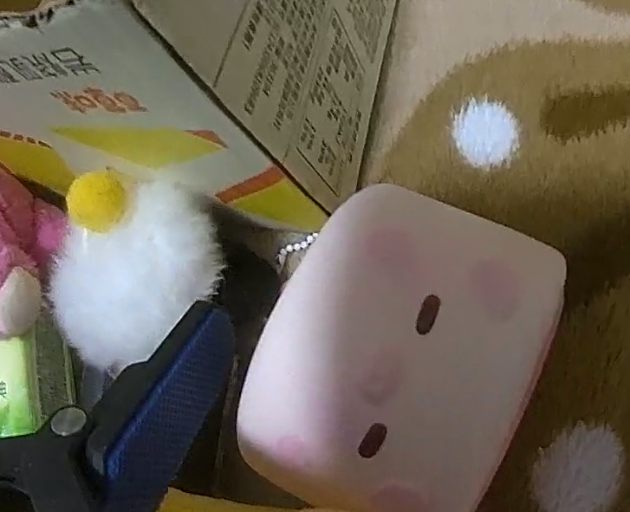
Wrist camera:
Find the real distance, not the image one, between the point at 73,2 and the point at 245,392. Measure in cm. Approximately 7.9 centimetres
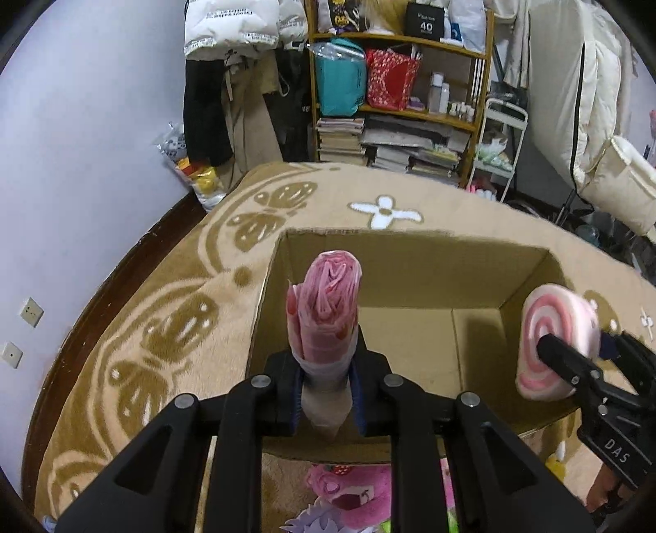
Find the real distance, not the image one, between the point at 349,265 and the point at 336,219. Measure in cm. Approximately 29.2 centimetres
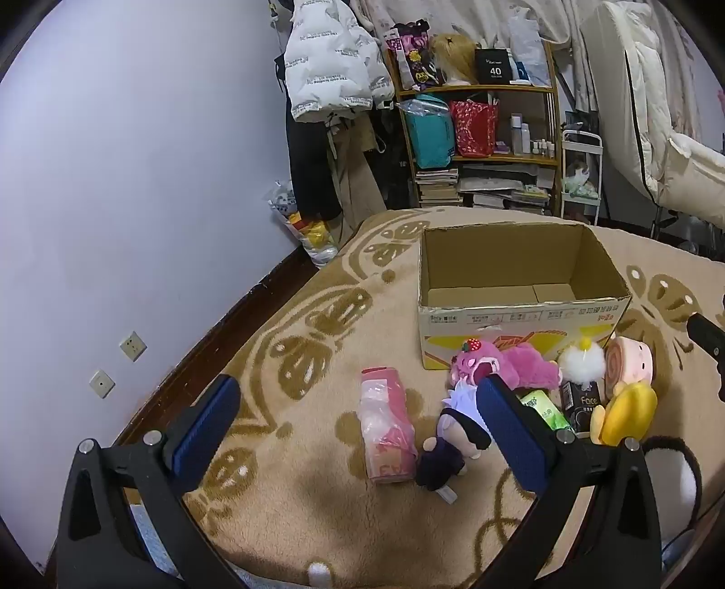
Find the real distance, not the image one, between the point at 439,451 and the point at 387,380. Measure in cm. Approximately 11.0 centimetres
